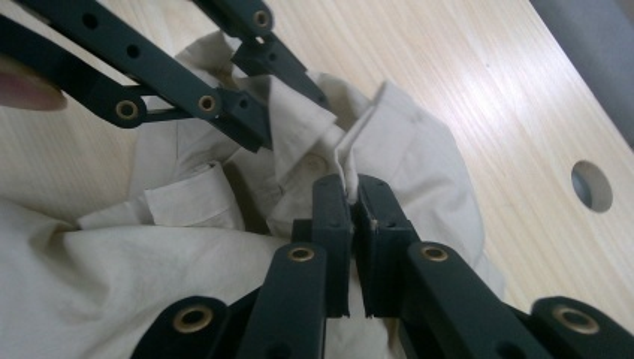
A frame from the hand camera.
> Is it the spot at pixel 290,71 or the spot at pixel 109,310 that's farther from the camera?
spot at pixel 109,310
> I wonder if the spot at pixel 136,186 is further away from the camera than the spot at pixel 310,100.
yes
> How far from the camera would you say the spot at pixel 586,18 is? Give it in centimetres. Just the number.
168.3
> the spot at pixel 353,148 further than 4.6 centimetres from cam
yes
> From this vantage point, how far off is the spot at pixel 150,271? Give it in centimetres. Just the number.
13.6
